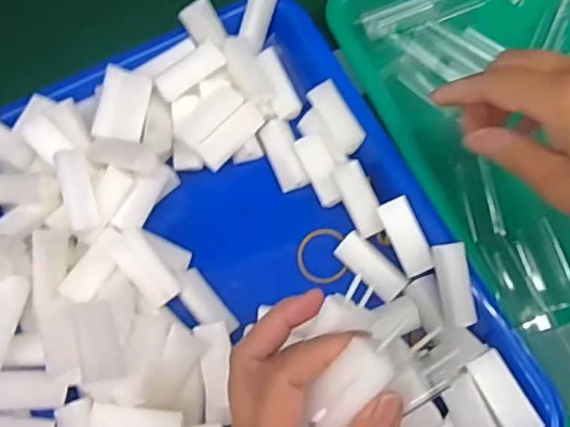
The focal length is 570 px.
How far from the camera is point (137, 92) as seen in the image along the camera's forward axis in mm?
352

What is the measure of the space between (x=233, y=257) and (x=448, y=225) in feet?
0.434

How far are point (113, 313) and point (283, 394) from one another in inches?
5.08

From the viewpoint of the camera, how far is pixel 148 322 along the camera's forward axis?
12.29 inches

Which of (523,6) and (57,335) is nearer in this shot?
(57,335)

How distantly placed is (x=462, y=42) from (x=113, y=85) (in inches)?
8.99

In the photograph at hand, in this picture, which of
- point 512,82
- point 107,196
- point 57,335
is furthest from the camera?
point 107,196

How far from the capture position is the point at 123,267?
319 millimetres

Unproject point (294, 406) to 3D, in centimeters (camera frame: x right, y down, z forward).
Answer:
(0.4, 7.3, 21.7)

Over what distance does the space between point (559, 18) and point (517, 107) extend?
0.173 meters

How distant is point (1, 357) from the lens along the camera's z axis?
0.296 m

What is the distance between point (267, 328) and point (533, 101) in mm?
159

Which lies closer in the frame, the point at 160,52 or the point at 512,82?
the point at 512,82

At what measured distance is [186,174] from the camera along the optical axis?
36.8 cm

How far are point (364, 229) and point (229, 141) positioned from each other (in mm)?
100

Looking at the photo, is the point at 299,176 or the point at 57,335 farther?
the point at 299,176

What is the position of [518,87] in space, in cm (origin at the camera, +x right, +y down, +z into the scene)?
(11.0, -5.9, 26.5)

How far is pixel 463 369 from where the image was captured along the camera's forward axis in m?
0.304

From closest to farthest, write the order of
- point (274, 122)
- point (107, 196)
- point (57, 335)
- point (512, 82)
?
point (512, 82)
point (57, 335)
point (107, 196)
point (274, 122)

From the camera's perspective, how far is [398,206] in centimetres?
33.1

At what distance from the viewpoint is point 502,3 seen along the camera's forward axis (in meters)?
0.406

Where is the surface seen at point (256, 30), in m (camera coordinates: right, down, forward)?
(-0.019, -0.120, 0.377)

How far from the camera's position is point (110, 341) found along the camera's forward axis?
289 millimetres
